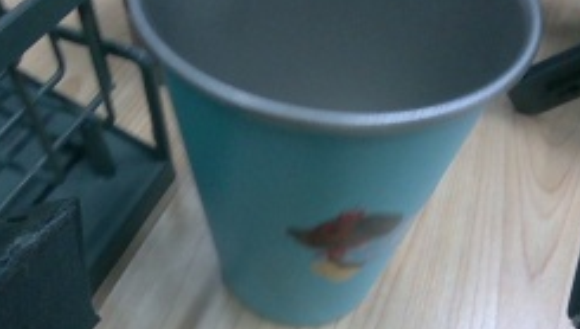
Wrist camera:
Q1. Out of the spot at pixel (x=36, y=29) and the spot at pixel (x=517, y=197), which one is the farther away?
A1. The spot at pixel (x=517, y=197).

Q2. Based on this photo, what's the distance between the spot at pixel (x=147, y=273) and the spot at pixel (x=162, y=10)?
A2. 104 millimeters.

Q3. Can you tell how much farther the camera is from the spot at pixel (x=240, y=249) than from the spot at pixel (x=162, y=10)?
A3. 23 millimeters.

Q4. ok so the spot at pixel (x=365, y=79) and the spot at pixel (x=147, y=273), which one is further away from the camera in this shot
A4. The spot at pixel (x=147, y=273).

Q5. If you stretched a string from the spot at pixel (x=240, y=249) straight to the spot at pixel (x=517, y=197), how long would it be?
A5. 138 millimeters.

